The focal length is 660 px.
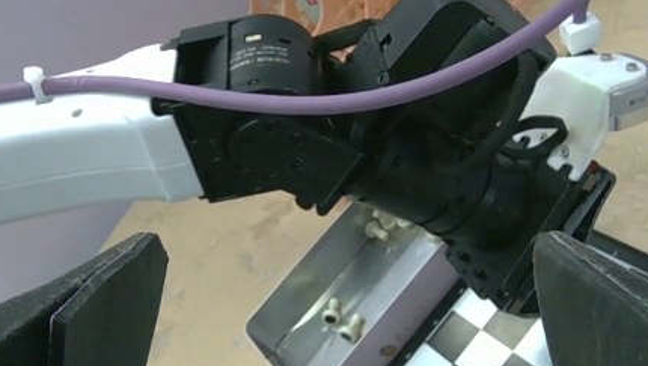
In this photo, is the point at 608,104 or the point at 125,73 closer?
the point at 125,73

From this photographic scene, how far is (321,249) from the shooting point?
1.933ft

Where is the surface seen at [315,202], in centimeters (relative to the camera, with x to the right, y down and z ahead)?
(-0.3, 0.9, 30.2)

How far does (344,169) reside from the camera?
0.289 meters

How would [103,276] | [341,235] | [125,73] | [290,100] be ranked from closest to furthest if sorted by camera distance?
1. [103,276]
2. [290,100]
3. [125,73]
4. [341,235]

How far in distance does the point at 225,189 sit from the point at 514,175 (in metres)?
0.148

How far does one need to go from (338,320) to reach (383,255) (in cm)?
7.1

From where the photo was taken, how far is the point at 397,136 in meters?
0.297

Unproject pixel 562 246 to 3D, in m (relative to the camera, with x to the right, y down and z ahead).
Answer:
(0.049, 0.013, 0.131)

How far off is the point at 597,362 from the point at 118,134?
222 mm

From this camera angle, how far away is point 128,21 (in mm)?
934

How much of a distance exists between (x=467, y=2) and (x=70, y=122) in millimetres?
174

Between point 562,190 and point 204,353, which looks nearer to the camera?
point 562,190

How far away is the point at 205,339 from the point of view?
665 millimetres

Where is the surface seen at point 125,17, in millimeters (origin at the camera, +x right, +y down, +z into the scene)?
(-278, -233, 931)

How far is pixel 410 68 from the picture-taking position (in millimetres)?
284

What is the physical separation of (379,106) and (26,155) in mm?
152

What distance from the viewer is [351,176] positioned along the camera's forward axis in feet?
0.983

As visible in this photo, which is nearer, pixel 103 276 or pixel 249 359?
pixel 103 276

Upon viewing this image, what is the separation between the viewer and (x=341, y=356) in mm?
551

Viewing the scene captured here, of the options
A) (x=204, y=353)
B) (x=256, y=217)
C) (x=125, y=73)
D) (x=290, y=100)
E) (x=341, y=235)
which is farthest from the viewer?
(x=256, y=217)

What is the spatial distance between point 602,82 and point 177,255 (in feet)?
1.886

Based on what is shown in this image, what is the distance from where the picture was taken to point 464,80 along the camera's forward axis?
0.863 feet
